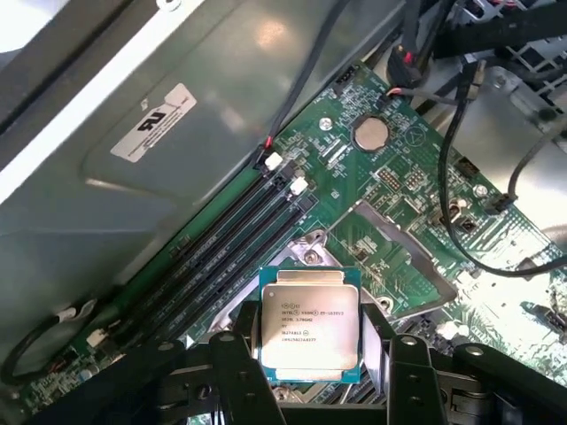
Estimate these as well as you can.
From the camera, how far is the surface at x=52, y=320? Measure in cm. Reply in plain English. Seen from the camera, the surface at x=52, y=320 lies at a depth of 18.2 centimeters.
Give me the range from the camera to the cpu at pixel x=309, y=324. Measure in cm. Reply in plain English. The estimated depth of the cpu at pixel x=309, y=324 from the camera is 13.8 centimeters.
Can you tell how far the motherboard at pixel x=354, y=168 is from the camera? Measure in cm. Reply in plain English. The motherboard at pixel x=354, y=168 is at a depth of 21.4 centimeters.
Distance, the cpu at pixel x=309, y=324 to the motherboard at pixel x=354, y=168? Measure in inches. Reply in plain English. A straight line from the cpu at pixel x=309, y=324 to the motherboard at pixel x=354, y=168 would be 4.3 inches long.
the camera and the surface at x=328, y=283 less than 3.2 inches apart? No
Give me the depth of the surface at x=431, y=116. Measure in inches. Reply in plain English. The surface at x=431, y=116 has a depth from the camera of 9.1 inches.
